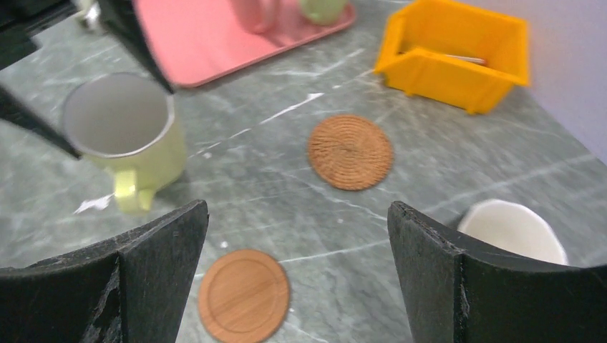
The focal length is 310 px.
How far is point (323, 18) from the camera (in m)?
0.463
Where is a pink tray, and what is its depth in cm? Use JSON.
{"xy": [203, 48], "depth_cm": 44.8}
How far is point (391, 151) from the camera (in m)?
0.395
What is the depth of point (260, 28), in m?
0.452
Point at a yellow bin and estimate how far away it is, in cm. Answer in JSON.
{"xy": [436, 28], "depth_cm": 45.4}
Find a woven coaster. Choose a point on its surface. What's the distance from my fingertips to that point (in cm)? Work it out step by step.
Where the fingertips would meet: at (297, 209), depth ≈ 14.9 cm
Woven coaster: at (351, 153), depth ≈ 38.8 cm
Forward = object depth − fingertip depth = 38.8 − 14.9 = 23.9 cm
Right of the fingertips ≈ 5.8 cm
Down from the fingertips ≈ -3.9 cm
Total distance = √(forward² + right² + down²) = √(23.9² + 5.8² + (-3.9)²) = 24.9 cm
